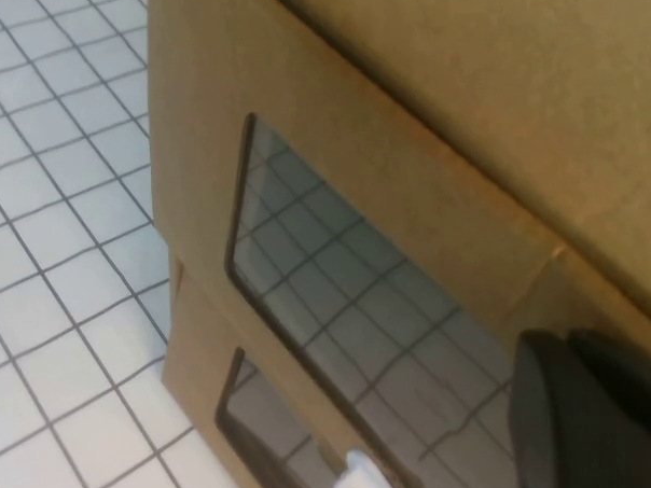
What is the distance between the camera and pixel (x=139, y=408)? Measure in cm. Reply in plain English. It's about 38.9 cm away.
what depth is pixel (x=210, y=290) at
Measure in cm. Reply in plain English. I'd say 26.5 cm.
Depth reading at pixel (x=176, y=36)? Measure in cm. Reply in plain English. 19.1 cm from the camera.
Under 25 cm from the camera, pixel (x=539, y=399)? Yes
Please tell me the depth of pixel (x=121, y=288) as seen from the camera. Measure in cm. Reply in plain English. The camera is 43.4 cm from pixel (x=121, y=288).
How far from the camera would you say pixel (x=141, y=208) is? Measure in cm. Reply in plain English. Its depth is about 47.7 cm.
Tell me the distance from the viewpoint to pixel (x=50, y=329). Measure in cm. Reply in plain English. About 40.9 cm.
